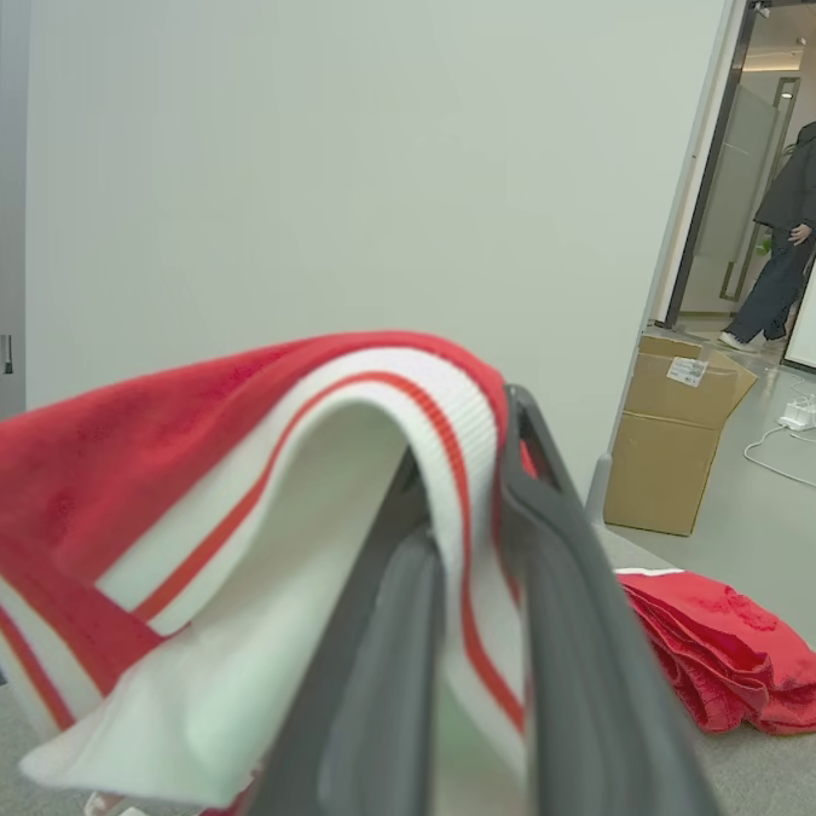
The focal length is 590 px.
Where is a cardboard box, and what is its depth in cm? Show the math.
Position in the image: (689, 385)
Edge pixels: (653, 530), (701, 347)
Apparent size = √((701 - 653)² + (530 - 347)²) = 189 px
Real size ≈ 52.0 cm
Depth = focal length × real size / apparent size = 590 × 52.0 / 189 = 162.3 cm
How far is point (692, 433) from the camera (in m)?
1.541
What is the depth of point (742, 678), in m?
0.392
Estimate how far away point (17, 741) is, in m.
0.290
